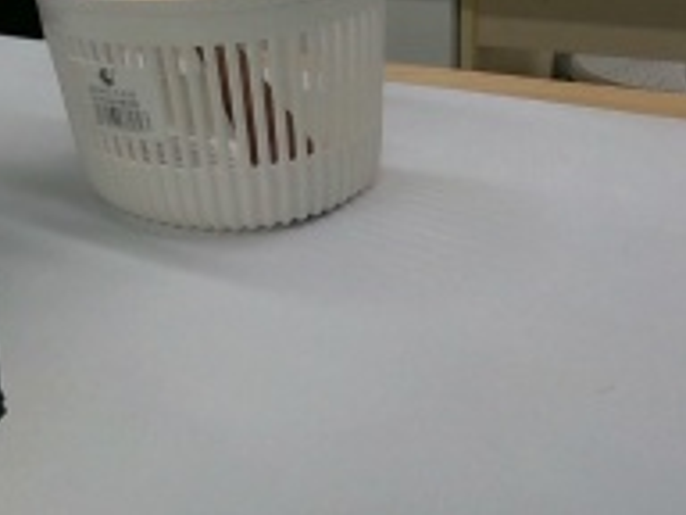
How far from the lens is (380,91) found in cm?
34.1

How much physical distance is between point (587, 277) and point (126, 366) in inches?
6.44

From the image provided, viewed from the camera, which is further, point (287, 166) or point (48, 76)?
point (48, 76)

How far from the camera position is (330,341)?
259 millimetres

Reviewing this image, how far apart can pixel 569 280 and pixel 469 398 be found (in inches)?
2.91

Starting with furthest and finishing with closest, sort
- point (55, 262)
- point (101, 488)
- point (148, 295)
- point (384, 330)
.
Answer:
point (55, 262) > point (148, 295) > point (384, 330) > point (101, 488)

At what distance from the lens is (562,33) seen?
1.462 m

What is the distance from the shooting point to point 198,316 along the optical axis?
274mm

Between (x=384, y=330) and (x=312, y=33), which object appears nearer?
(x=384, y=330)

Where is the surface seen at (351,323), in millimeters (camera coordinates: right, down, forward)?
(3, 22, 268)

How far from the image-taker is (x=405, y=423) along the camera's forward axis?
0.225 meters

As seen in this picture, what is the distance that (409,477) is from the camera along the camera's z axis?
208 millimetres

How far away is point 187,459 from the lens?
0.216m

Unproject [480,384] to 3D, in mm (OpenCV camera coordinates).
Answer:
(40, 37, 238)

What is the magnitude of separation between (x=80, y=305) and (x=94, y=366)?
39 mm

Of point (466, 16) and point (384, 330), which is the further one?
point (466, 16)

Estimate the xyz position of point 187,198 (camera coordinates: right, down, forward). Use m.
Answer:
(-0.063, -0.024, 0.312)

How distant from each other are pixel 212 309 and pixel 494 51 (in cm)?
143.9

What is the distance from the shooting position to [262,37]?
0.925ft

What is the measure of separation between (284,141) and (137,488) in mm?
150

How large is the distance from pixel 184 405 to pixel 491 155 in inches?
8.26

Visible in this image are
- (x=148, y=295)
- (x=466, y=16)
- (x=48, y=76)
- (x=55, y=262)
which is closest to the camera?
(x=148, y=295)

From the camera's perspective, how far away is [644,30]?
1386 mm
